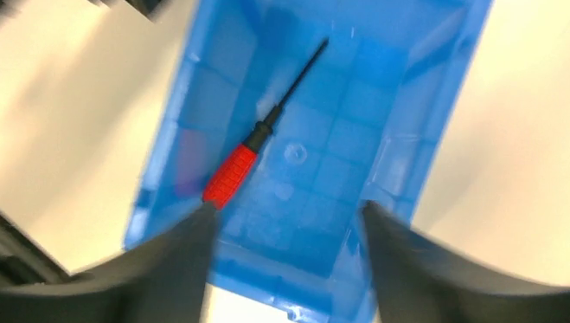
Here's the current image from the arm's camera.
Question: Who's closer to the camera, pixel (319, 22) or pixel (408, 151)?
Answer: pixel (408, 151)

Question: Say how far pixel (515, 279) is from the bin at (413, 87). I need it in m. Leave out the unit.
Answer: 0.218

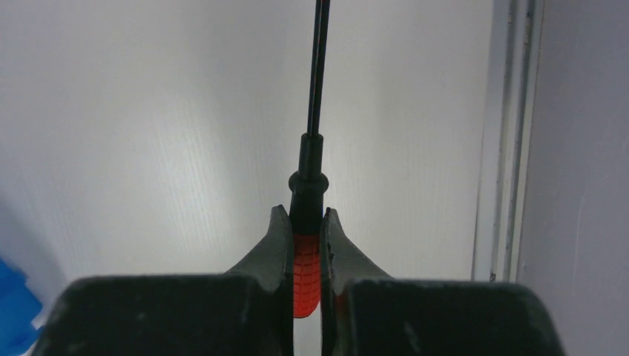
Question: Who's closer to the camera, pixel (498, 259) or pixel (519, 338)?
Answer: pixel (519, 338)

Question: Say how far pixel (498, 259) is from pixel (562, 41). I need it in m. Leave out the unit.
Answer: 0.250

